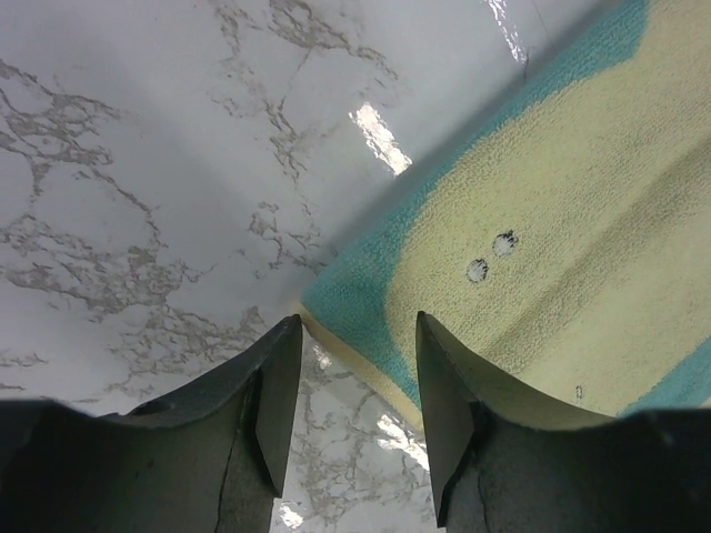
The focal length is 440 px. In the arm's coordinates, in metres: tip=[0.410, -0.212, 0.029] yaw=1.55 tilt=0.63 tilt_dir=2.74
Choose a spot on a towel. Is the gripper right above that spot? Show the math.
Towel: pixel (553, 243)
Spot straight below the gripper: (353, 316)
Gap right in the picture ≈ 0.083 m
Gap up in the picture ≈ 0.021 m
Picture right, in the arm's axes = (cos(yaw), sin(yaw)) = (cos(1.55), sin(1.55)) = (0.021, 1.000)
Picture up, in the arm's axes = (-sin(yaw), cos(yaw)) = (-1.000, 0.021)
Move = gap right × picture right + gap up × picture up = 0.083 × (0.021, 1.000) + 0.021 × (-1.000, 0.021) = (-0.019, 0.083) m
Goal = tip + move = (0.410, -0.212) + (-0.019, 0.083) = (0.391, -0.129) m
Length of the move = √((-0.019)² + 0.083²) = 0.085 m
Lined up (within 0.02 m)? 0.085 ≥ 0.02, so no
